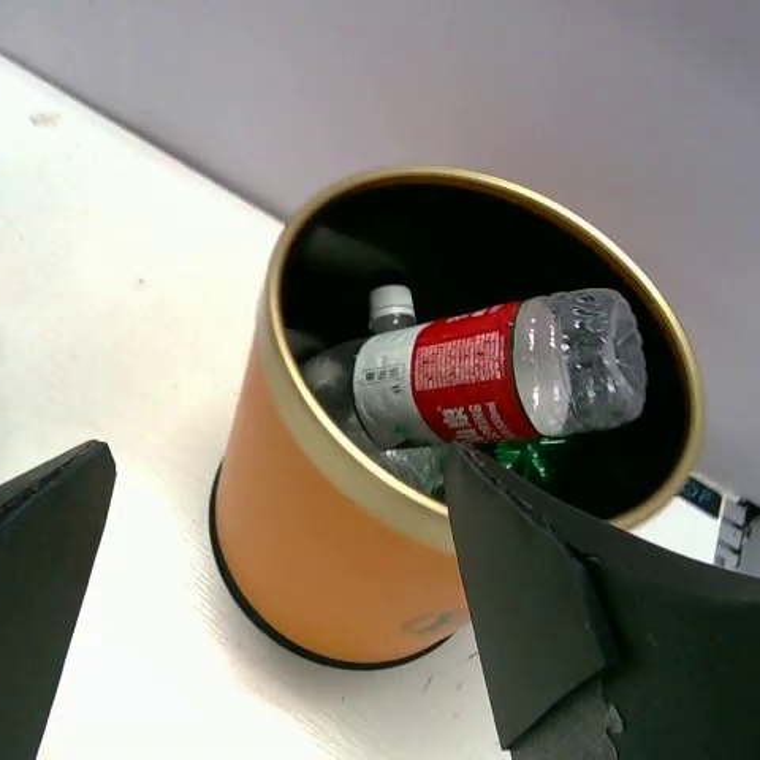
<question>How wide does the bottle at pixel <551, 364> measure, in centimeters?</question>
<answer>5.9 centimeters</answer>
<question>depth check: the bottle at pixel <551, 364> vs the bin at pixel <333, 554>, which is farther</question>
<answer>the bin</answer>
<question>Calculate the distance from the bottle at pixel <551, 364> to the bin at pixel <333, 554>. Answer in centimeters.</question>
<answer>13.7 centimeters</answer>
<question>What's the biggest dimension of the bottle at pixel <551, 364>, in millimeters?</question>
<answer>135 millimeters</answer>
